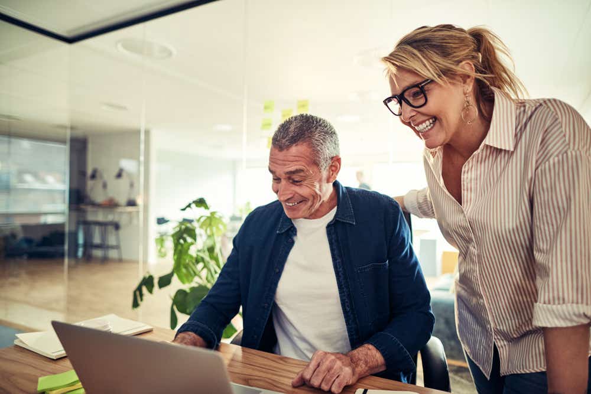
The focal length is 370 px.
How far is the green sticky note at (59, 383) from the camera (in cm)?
93.0
